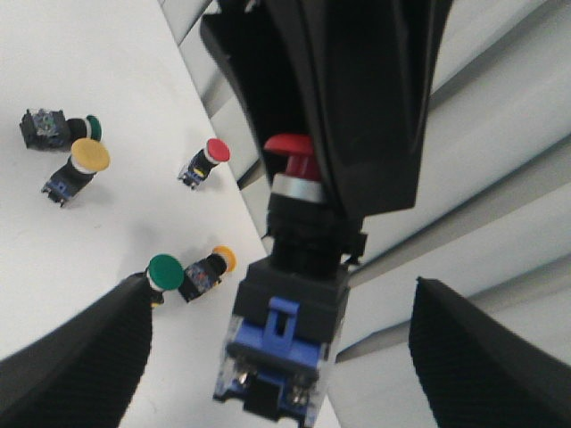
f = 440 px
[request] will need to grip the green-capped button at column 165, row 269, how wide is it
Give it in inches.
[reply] Around 1.4 inches
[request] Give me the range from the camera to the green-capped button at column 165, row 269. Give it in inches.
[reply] Around 17.3 inches
